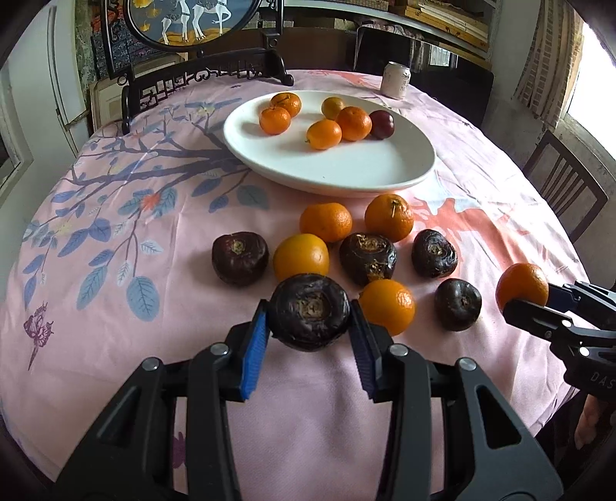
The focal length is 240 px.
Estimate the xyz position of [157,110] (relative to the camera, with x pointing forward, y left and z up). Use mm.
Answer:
(361, 315, 281)

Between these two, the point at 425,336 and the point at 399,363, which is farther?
the point at 425,336

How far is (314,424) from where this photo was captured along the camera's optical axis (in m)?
0.10

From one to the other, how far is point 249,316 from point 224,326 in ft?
0.06

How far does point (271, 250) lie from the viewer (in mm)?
175

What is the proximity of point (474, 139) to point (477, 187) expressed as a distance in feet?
0.67

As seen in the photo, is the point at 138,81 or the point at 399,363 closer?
the point at 399,363

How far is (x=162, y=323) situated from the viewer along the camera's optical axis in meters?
0.13

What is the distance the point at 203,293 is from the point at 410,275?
0.503 feet

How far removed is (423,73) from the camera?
5.898ft

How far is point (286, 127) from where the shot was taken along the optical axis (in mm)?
267

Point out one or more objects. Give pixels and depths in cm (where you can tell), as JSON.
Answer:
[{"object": "group", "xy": [239, 258], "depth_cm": 14.9}, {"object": "dark water chestnut", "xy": [310, 310]}, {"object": "drink can", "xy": [396, 79], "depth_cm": 42.0}, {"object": "white plate", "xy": [346, 169], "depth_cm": 23.8}]

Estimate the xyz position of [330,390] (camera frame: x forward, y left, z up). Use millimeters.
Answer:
(118, -13, -85)

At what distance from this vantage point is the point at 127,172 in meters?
0.24

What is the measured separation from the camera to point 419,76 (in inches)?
72.69

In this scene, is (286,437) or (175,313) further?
(175,313)

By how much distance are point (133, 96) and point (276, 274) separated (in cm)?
50.0

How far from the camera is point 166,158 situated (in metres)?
0.25
